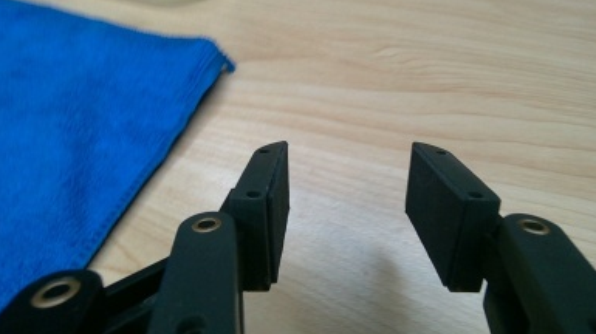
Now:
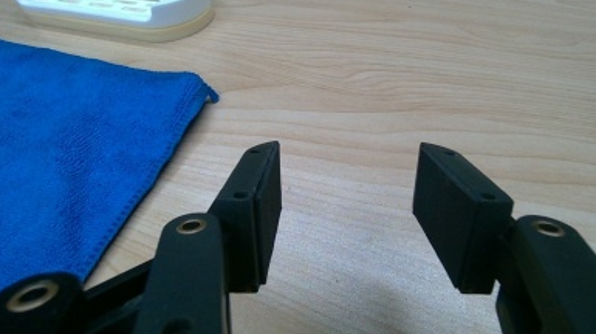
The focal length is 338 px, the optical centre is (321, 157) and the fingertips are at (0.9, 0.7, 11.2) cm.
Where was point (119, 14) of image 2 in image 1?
out of view
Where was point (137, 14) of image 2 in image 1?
out of view
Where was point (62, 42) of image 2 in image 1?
out of view
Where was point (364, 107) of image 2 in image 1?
[393, 86]
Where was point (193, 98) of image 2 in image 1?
[207, 67]
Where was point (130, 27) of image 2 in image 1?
out of view
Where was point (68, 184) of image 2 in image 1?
[72, 154]
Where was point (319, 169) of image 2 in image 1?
[345, 150]
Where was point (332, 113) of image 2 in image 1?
[358, 90]
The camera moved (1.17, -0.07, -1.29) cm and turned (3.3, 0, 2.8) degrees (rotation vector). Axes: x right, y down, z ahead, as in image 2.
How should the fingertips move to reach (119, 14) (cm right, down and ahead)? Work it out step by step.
In image 1: out of view, so can't triangulate
Estimated depth: about 23.8 cm
Right of the camera: about -14.4 cm
Down from the camera: about -10.2 cm
Offset = (right, down, depth) - fingertips = (-14.4, -10.2, 23.8) - (0.9, 0.7, 11.2) = (-15.3, -10.9, 12.6) cm
Is that point where the fingertips would close? no
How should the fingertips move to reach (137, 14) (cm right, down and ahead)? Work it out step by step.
In image 1: out of view, so can't triangulate
Estimated depth: about 23.8 cm
Right of the camera: about -13.1 cm
Down from the camera: about -10.2 cm
Offset = (right, down, depth) - fingertips = (-13.1, -10.2, 23.8) - (0.9, 0.7, 11.2) = (-14.0, -10.9, 12.6) cm
Is that point where the fingertips would close? no
